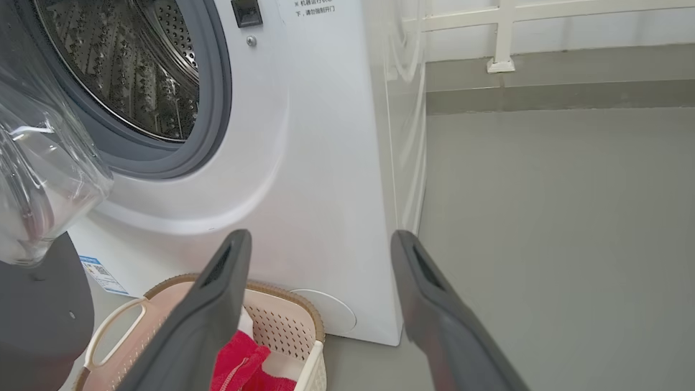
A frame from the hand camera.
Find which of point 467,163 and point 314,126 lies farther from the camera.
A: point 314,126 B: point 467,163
B
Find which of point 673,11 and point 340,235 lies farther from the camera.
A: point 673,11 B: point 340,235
A
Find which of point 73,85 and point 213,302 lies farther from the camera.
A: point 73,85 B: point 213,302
A
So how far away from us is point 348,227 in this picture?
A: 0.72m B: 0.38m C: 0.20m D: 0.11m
B
